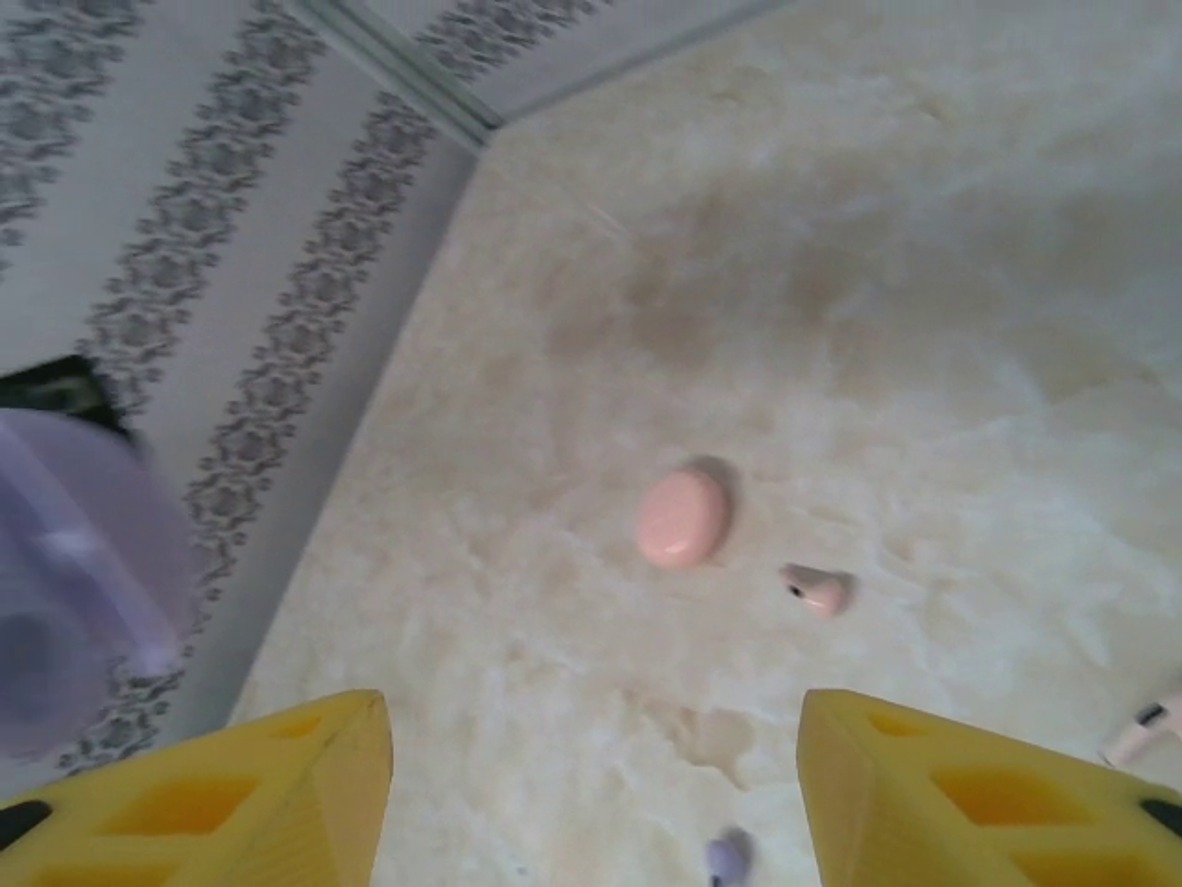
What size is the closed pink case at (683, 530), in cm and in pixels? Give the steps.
Actual size: about 4.7 cm
Opposite edges: (683, 470), (683, 568)
Size in pixels = 568 - 470 = 98 px
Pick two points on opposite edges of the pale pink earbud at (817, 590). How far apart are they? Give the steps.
Actual size: about 2.4 cm
Opposite edges: (785, 585), (848, 596)
Size in pixels = sqrt((848 - 785)^2 + (596 - 585)^2) = 64 px
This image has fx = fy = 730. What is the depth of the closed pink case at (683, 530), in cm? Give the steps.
Distance from the camera = focal length * actual size / size in pixels = 730 * 4.7 / 98 = 35.0 cm
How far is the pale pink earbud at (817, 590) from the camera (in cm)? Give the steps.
Distance from the camera = focal length * actual size / size in pixels = 730 * 2.4 / 64 = 27.4 cm
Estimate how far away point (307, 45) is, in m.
0.71
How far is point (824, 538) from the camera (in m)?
0.30
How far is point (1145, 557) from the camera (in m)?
0.22
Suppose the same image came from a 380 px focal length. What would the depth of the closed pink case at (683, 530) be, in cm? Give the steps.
Distance from the camera = focal length * actual size / size in pixels = 380 * 4.7 / 98 = 18.2 cm
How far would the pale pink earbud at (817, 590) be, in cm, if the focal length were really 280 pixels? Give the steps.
Distance from the camera = focal length * actual size / size in pixels = 280 * 2.4 / 64 = 10.5 cm
